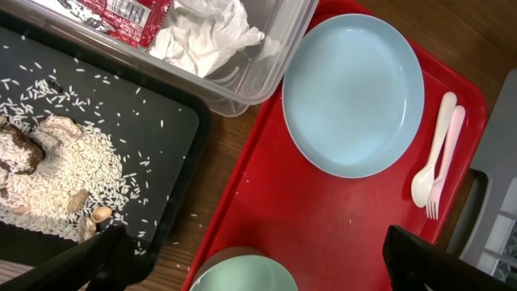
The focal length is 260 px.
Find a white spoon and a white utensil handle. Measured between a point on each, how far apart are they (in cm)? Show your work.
White spoon: at (424, 177), depth ≈ 34.4 cm
White utensil handle: at (449, 100), depth ≈ 34.5 cm
Gap across the image ≈ 10.8 cm
Depth gap = 34.5 − 34.4 = 0.1 cm
Total distance = √(gap across the image² + depth gap²) = √(10.8² + 0.1²) = 10.8 cm
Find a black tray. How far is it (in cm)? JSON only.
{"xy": [27, 246], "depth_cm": 24.6}
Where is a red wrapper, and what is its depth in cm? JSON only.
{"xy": [135, 16], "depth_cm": 22.3}
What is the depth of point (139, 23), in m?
0.225
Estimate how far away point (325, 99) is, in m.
0.307
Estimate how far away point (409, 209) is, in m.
0.355
